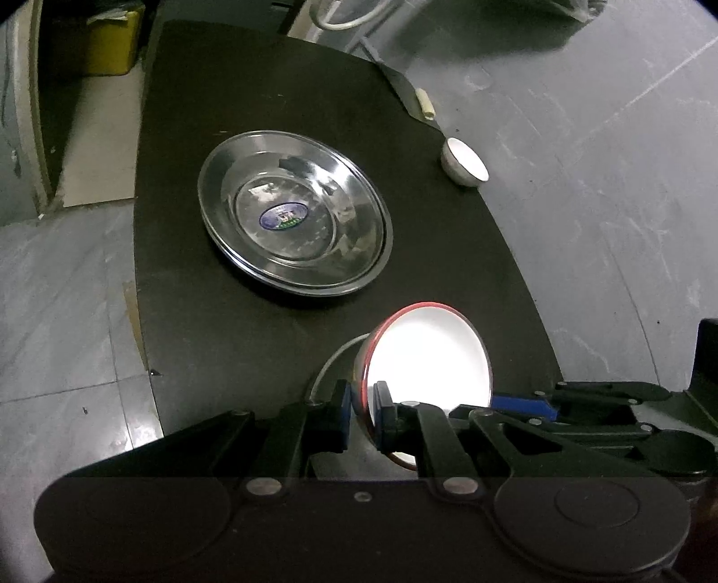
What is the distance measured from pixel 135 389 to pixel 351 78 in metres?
0.903

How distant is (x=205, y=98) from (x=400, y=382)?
347 millimetres

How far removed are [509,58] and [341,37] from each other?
0.495 m

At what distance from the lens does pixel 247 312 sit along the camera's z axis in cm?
22.8

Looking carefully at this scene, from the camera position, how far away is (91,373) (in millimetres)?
684

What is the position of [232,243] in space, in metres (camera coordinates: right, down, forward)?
(-0.086, -0.042, 0.209)

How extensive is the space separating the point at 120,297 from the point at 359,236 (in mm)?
888

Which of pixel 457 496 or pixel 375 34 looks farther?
pixel 375 34

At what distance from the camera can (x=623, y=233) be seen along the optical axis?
0.340m

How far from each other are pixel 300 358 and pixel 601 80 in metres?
0.537

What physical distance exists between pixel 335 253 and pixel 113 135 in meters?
1.367

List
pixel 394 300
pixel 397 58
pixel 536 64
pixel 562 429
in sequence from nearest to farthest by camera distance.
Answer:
1. pixel 562 429
2. pixel 394 300
3. pixel 536 64
4. pixel 397 58

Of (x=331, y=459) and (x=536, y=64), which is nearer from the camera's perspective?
(x=331, y=459)

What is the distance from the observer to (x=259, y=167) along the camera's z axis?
0.870 ft

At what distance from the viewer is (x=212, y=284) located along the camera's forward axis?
0.725 ft

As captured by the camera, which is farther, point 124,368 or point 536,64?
point 124,368

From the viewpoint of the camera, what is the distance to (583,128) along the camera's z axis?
1.147ft

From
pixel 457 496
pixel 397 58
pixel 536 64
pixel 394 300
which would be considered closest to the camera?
pixel 457 496

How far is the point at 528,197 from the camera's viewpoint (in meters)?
0.452

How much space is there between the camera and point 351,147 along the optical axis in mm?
375

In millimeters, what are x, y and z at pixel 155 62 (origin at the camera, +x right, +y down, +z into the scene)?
(-253, -300, 265)

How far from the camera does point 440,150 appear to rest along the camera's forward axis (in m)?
0.509

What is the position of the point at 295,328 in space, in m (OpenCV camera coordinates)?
(-0.049, 0.017, 0.243)
